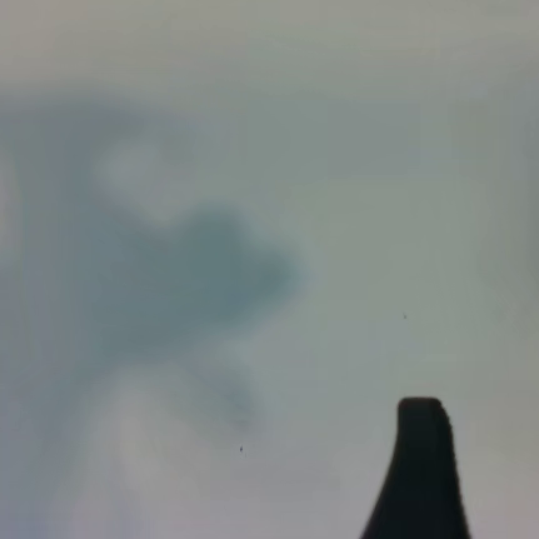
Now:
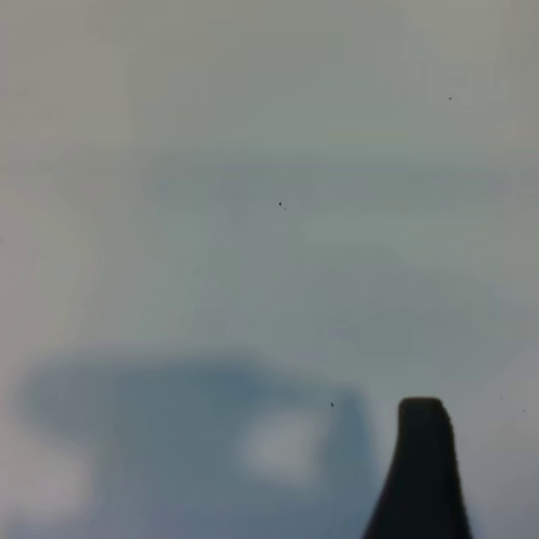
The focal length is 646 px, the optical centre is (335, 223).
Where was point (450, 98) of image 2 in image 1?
[403, 335]
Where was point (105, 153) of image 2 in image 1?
[84, 380]
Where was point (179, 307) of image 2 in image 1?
out of view
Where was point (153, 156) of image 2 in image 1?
[129, 387]
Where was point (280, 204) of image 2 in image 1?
[244, 447]
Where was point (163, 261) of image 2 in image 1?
[136, 506]
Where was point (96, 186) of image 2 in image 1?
[76, 419]
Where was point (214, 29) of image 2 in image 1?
[191, 236]
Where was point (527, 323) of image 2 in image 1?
out of view
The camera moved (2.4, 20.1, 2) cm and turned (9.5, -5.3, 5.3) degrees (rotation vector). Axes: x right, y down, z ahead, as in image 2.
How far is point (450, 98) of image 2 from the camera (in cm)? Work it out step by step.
Match in image 1: (403, 335)
Lens distortion: small
Without the rotation = (403, 335) rotated by (-9.5, 5.3, -5.3) degrees = (484, 442)
Shift in y = 442 - 98 = 344 px
Pixels from centre = 442 - 223 = 219 px
Depth = (focal length × move down - pixels from centre × move ahead) / shift = (646 × 20.1 - 219 × 2) / 344 = (12984.6 - 438) / 344 = 12546.6 / 344 = 36.5 cm
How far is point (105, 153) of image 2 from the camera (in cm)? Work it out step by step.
Match in image 1: (84, 380)
Lens distortion: small
Without the rotation = (84, 380) rotated by (-9.5, 5.3, -5.3) degrees = (159, 513)
Shift in y = 513 - 153 = 360 px
Pixels from centre = 513 - 223 = 290 px
Depth = (focal length × move down - pixels from centre × move ahead) / shift = (646 × 20.1 - 290 × 2) / 360 = (12984.6 - 580) / 360 = 12404.6 / 360 = 34.5 cm
